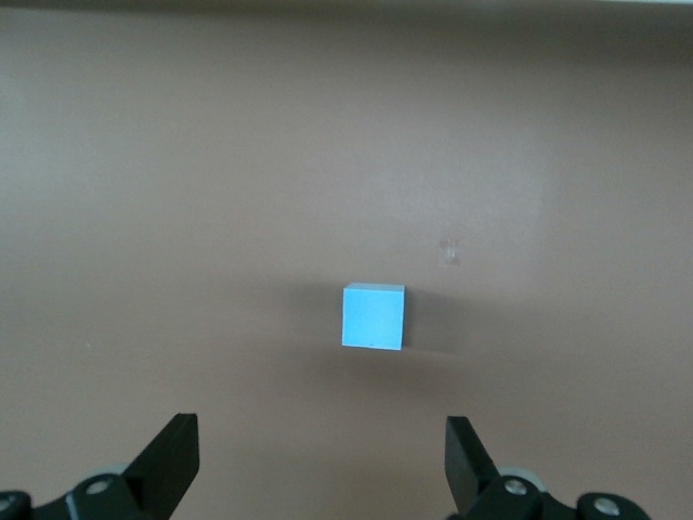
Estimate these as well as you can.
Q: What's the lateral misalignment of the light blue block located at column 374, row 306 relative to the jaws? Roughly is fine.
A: Right by 4 cm
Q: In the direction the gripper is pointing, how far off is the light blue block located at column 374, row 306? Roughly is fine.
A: 28 cm
